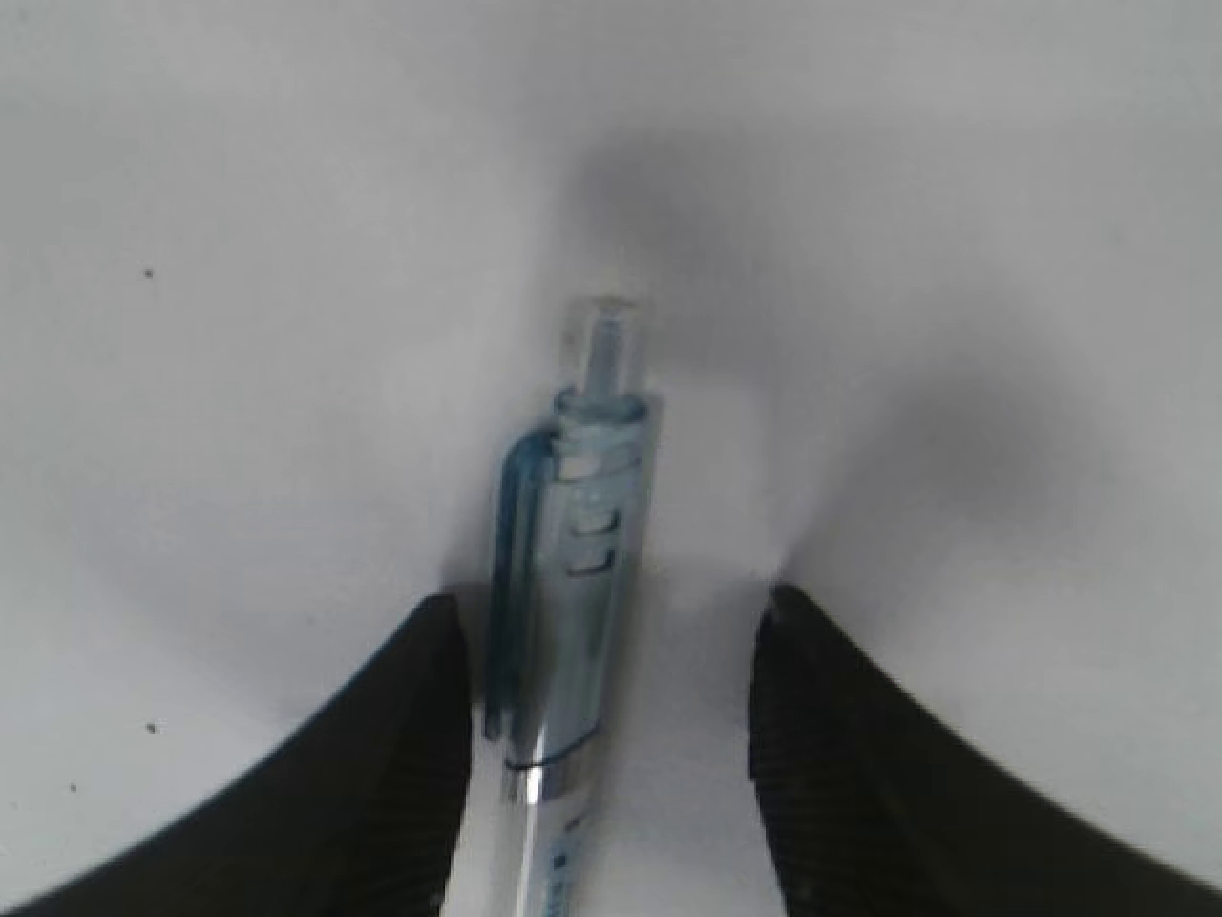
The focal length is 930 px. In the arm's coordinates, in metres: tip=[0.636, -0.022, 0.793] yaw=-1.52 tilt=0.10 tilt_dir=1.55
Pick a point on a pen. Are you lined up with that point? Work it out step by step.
Pen: at (573, 556)
Where the gripper would land: (606, 618)
Error right in the image ≈ -0.002 m
Error up in the image ≈ 0.016 m
Image right, in the arm's axes = (cos(yaw), sin(yaw)) = (cos(-1.52), sin(-1.52)) = (0.051, -0.999)
Image up, in the arm's axes = (-sin(yaw), cos(yaw)) = (0.999, 0.051)
Move = error right * image right + error up * image up = -0.002 * (0.051, -0.999) + 0.016 * (0.999, 0.051) = (0.016, 0.003) m
New position = tip + move = (0.636, -0.022) + (0.016, 0.003) = (0.652, -0.019) m
Distance to move = sqrt(0.016^2 + 0.003^2) = 0.016 m
Lined up (within 0.02 m)? 0.016 < 0.02, so yes
